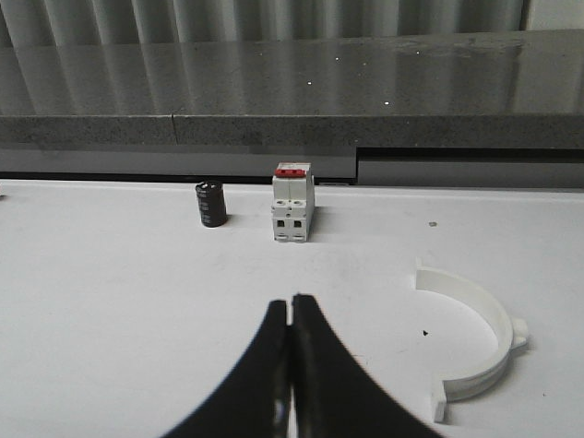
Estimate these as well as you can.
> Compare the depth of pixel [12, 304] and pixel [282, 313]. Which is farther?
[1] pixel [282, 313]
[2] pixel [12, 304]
[2] pixel [12, 304]
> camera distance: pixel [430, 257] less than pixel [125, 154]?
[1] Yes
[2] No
[1] Yes
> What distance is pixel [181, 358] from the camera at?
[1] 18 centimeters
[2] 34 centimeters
[2] 34 centimeters
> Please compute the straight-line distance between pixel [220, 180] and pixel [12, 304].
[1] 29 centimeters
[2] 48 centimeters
[1] 29 centimeters
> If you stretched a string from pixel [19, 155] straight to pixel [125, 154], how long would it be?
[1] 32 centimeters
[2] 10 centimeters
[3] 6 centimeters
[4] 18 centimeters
[4] 18 centimeters
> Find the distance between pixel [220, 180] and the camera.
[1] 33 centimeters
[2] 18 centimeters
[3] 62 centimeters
[3] 62 centimeters
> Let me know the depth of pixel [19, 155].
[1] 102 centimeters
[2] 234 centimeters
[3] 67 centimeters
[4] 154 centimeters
[3] 67 centimeters
